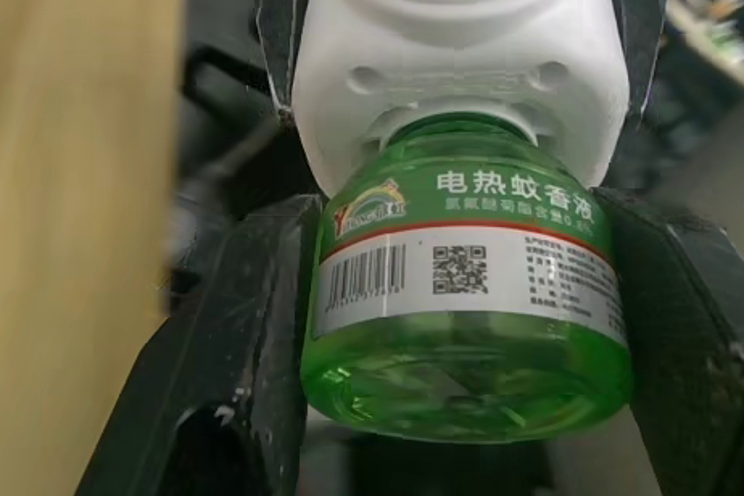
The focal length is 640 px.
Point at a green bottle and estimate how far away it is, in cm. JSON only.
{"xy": [464, 324], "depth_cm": 6.6}
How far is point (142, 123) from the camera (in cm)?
43.8
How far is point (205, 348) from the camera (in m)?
0.062
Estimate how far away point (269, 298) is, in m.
0.067
